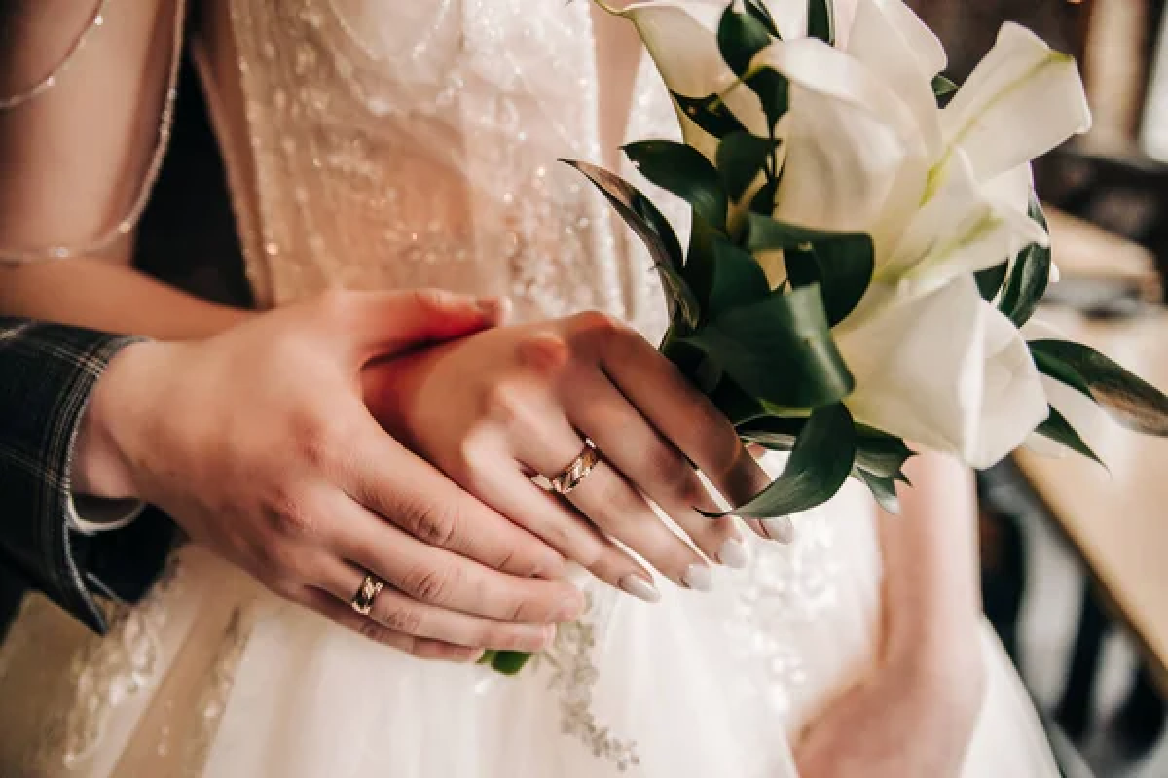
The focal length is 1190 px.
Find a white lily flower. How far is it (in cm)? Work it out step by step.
Position in the image: (943, 372)
Endpoints: (847, 319), (1036, 424)
Apparent size = √((1036 − 847)² + (424 − 319)²) = 216 px
True size ≈ 7.4 cm
Depth = focal length × true size ÷ apparent size = 1190 × 7.4 ÷ 216 = 40.8 cm
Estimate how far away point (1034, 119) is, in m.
0.415
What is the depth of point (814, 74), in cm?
38.5
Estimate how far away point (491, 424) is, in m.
0.517
